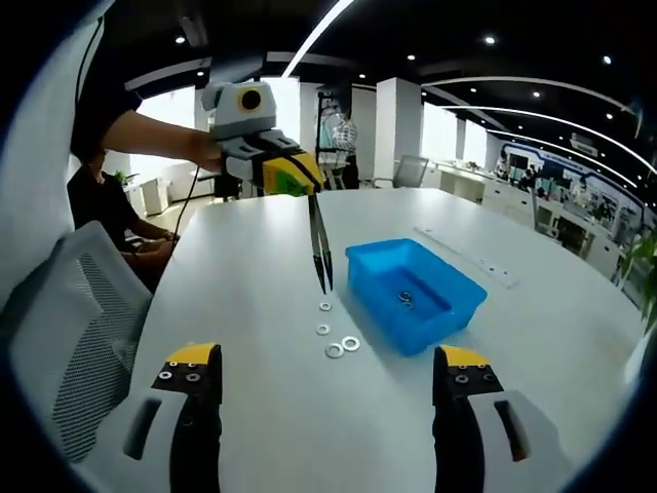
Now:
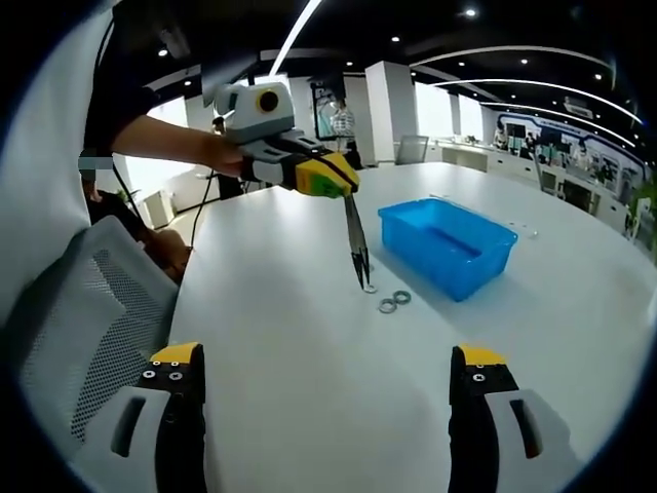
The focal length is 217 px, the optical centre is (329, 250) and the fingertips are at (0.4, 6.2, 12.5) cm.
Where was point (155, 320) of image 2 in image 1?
[128, 325]
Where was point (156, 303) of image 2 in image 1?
[130, 308]
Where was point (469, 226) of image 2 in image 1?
[441, 275]
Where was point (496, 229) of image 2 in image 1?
[466, 284]
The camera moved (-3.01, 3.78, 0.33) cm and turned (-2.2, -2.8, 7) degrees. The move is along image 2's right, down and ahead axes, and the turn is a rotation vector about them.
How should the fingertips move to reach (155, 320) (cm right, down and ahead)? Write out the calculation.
Match in image 1: (128, 325)
Lens distortion: too large to triangulate
Depth by eye ~ 19.6 cm
Right of the camera ~ -21.8 cm
Down from the camera ~ 8.8 cm
From the fingertips = (right, down, depth) - fingertips = (-21.8, 8.8, 19.6) - (0.4, 6.2, 12.5) = (-22.2, 2.6, 7.1) cm
Between the fingers? no
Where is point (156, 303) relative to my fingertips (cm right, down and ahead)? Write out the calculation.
Match in image 1: (130, 308)
Lens distortion: too large to triangulate
Depth by eye ~ 21.7 cm
Right of the camera ~ -23.3 cm
Down from the camera ~ 7.1 cm
From the fingertips = (right, down, depth) - fingertips = (-23.3, 7.1, 21.7) - (0.4, 6.2, 12.5) = (-23.7, 0.9, 9.2) cm
Between the fingers? no
